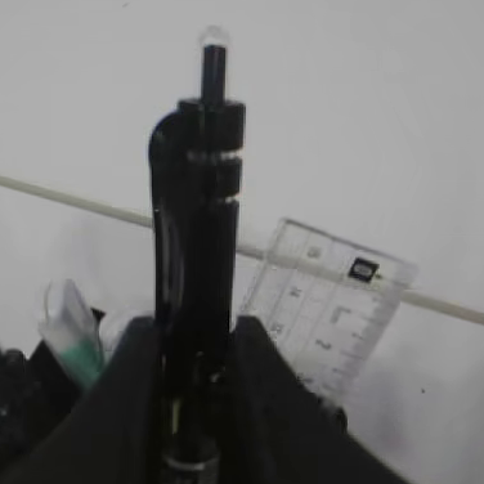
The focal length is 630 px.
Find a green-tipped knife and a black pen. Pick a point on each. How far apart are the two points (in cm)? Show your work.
Green-tipped knife: at (72, 332), depth: about 14.5 cm
Black pen: at (196, 202), depth: about 10.8 cm
Offset across the image: about 4.1 cm
Depth offset = 14.5 - 10.8 = 3.7 cm
Distance = sqrt(offset across the image^2 + depth offset^2) = sqrt(4.1^2 + 3.7^2) = 5.5 cm
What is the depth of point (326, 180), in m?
0.308
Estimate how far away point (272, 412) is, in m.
0.084
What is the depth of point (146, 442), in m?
0.082
